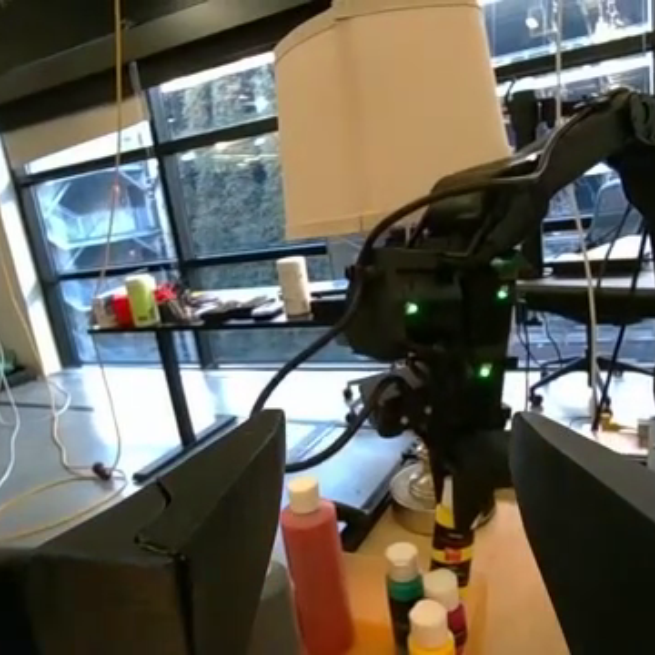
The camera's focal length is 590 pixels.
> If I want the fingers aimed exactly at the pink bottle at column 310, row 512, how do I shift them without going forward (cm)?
Left: 3.8 cm; down: 25.8 cm
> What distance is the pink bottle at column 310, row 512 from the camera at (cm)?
About 50.1 cm
